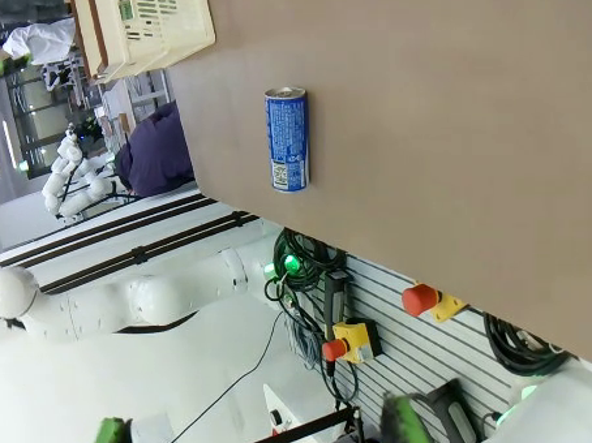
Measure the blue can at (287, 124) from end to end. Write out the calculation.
Real size ≈ 14.2 cm
Edges: (285, 87), (292, 191)
Apparent size = √((292 - 285)² + (191 - 87)²) = 104 px
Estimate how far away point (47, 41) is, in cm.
292.2
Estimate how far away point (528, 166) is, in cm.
30.9
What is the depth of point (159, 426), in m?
1.774
